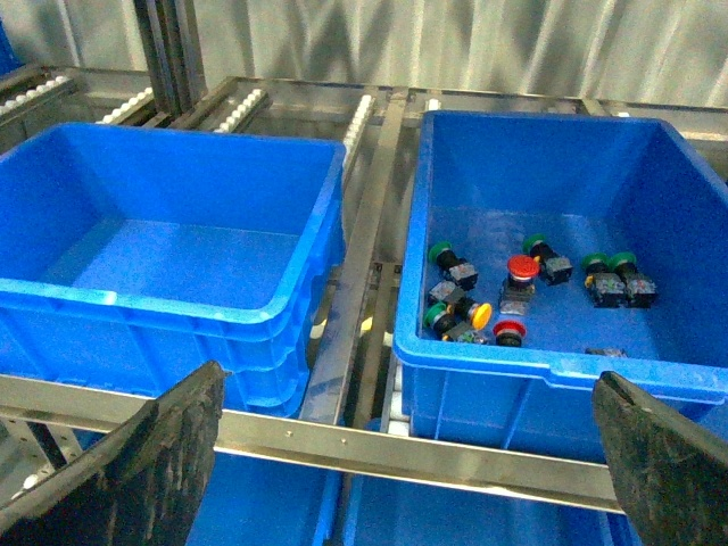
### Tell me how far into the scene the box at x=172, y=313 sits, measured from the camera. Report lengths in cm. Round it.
Maybe 38 cm.

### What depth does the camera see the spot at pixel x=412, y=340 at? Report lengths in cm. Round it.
Estimated at 38 cm.

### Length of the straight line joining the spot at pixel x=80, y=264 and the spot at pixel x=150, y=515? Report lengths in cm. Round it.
Close to 70 cm.

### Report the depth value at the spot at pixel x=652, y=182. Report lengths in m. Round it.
0.66 m or so.

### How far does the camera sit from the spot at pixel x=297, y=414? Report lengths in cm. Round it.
I'd estimate 48 cm.

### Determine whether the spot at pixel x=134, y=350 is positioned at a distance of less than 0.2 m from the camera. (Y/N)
N

